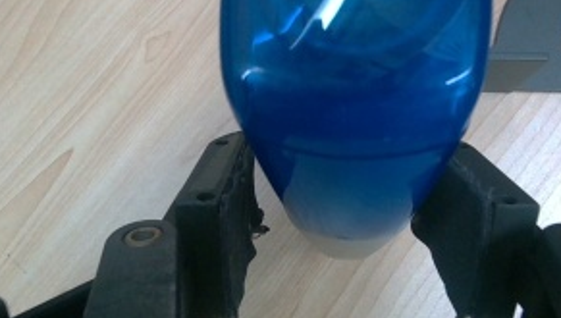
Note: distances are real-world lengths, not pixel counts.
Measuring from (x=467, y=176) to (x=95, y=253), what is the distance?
19.7 centimetres

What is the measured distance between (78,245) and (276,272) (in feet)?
0.346

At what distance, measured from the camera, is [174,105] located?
22.9cm

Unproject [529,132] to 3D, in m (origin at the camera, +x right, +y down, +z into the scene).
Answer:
(0.122, -0.013, 0.199)

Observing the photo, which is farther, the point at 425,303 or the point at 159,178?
the point at 159,178

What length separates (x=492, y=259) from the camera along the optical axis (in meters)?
0.076

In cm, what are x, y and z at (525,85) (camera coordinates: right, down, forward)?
(12.2, -3.6, 20.1)

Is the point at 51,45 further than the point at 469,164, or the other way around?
the point at 51,45

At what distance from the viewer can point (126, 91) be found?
9.26 inches

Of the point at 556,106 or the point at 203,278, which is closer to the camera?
the point at 203,278

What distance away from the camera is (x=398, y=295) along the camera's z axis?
0.641ft

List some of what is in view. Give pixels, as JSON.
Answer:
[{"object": "blue bottle", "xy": [357, 66]}]

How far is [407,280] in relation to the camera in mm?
196

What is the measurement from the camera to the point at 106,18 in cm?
24.6

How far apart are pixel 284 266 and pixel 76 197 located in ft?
0.386

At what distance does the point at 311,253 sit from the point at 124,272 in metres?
0.148

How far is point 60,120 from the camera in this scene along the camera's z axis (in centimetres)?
23.8

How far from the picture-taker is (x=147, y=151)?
227 mm
